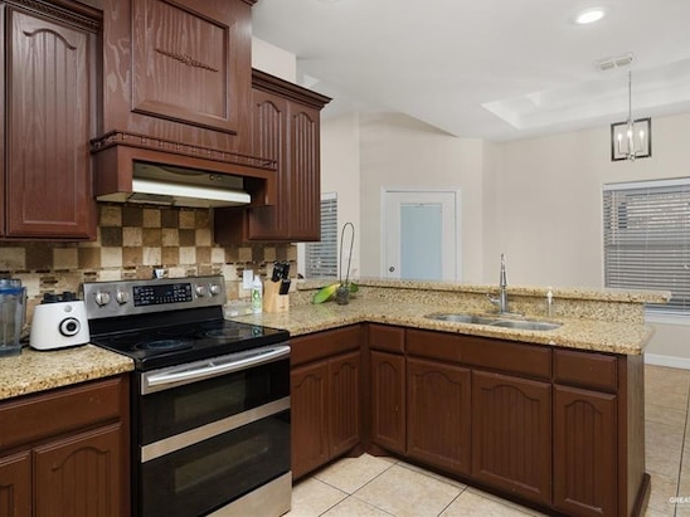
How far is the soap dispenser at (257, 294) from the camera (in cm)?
264.1
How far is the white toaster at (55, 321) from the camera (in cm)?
167.0
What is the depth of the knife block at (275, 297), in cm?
269.1
